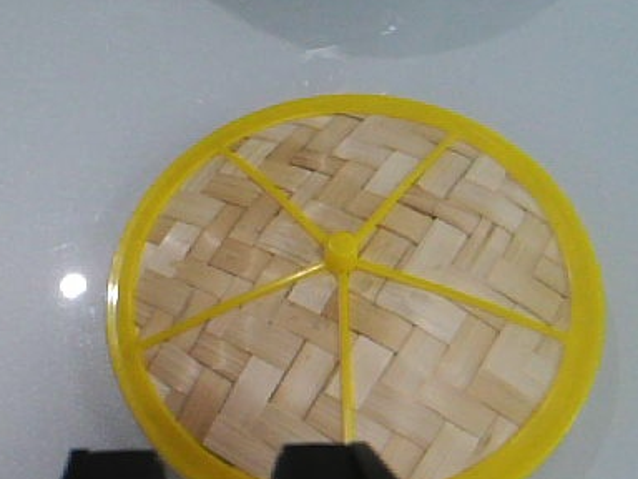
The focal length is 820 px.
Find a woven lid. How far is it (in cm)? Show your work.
Pixel: (351, 266)
Opposite edges: (110, 307), (602, 307)
Size in pixels = 602 − 110 = 492 px
True size ≈ 21.5 cm
Distance = focal length × true size / size in pixels = 820 × 21.5 / 492 = 35.8 cm
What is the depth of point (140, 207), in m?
0.404
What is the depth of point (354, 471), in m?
0.106
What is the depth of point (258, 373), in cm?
34.2
